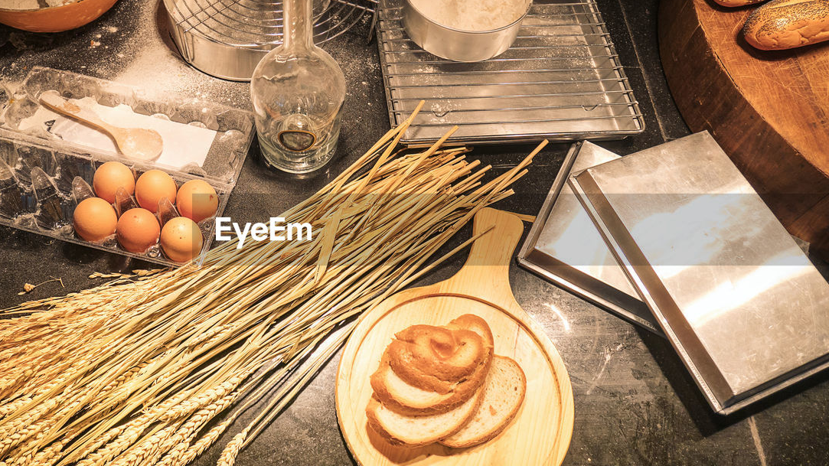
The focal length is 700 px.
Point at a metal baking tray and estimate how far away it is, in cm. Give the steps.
Position in the image: (504, 84)
Edges: (380, 8), (644, 127)
Size in pixels = sqrt((644 - 380)^2 + (127 - 8)^2) = 290 px
True size: about 30.4 cm
Depth = focal length * true size / size in pixels = 700 * 30.4 / 290 = 73.4 cm
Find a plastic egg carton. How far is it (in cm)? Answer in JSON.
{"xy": [62, 165], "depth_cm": 67.5}
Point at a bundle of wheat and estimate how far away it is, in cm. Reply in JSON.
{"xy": [188, 342], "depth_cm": 56.1}
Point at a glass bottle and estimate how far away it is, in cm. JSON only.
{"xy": [298, 88], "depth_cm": 67.6}
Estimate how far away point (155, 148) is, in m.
0.679
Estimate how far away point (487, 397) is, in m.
0.575
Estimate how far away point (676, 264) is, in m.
0.611
